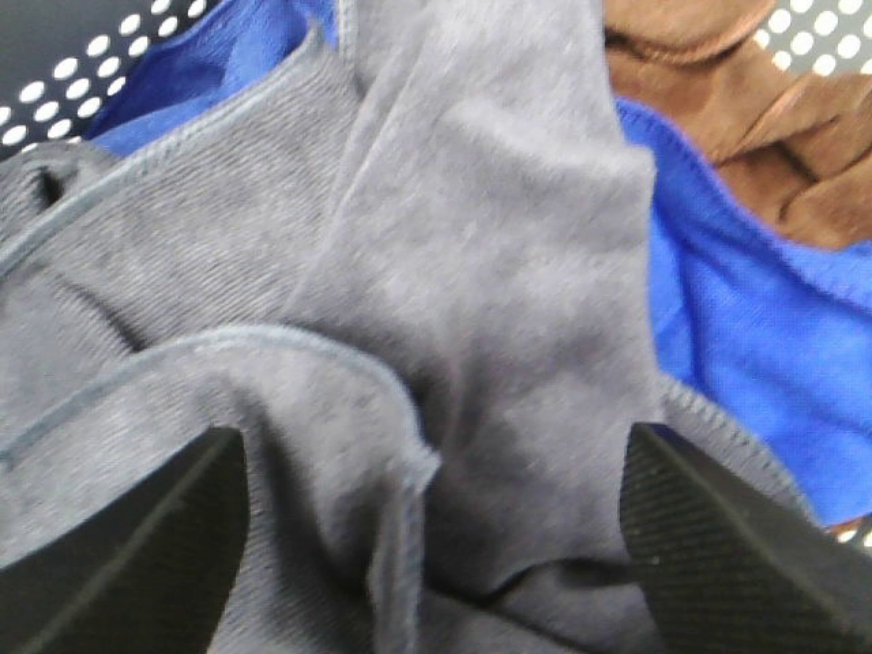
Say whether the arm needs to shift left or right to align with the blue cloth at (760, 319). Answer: right
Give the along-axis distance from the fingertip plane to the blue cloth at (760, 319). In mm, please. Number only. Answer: 87
